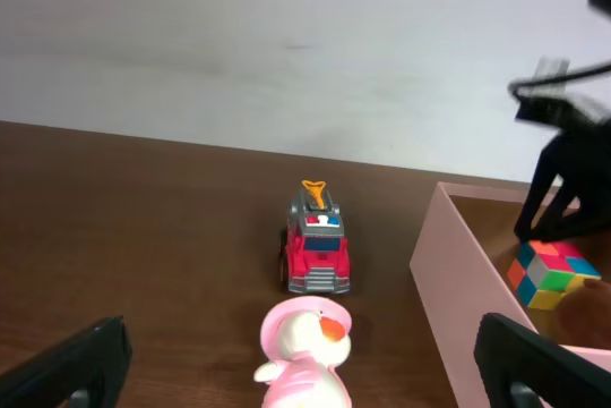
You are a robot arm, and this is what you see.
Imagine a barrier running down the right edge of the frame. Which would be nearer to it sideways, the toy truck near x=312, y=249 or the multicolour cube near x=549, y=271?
the multicolour cube
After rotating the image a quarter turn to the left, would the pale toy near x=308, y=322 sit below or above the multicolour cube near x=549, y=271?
below
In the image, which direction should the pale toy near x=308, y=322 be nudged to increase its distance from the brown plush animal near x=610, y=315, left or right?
left
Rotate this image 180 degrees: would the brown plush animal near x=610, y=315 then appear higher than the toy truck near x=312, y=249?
yes
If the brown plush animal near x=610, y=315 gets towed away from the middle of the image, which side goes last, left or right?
left
